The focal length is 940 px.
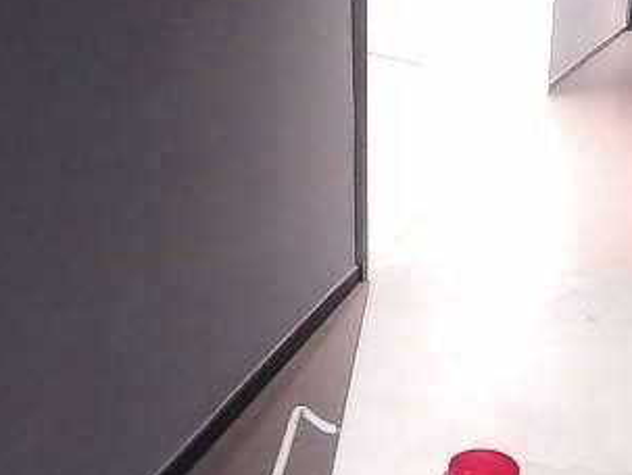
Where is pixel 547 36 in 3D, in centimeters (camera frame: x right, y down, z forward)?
(114.7, -100.1, 463.1)

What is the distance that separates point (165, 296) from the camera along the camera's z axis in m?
1.775

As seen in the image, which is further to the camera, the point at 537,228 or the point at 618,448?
the point at 537,228

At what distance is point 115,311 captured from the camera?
1.622 m

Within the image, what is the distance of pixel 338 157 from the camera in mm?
2613

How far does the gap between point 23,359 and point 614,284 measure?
0.975 metres

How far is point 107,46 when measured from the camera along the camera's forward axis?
1510 mm

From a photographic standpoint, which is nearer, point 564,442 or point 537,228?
point 564,442

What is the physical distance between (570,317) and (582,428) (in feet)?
0.488

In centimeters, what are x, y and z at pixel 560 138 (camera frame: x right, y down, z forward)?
(109.5, -44.7, 417.5)

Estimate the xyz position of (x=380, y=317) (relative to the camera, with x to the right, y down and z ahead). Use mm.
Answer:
(44, 54, 636)

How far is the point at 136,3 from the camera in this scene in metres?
1.575

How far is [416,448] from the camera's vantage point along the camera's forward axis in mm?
478

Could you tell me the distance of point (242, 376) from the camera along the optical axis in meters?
2.140

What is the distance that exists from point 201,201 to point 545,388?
1394 mm

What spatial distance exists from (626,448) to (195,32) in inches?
56.49

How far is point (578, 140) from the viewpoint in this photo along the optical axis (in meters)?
4.130

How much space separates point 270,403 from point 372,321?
1657 millimetres

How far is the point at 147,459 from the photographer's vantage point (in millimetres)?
1784

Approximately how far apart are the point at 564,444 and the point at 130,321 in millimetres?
1277
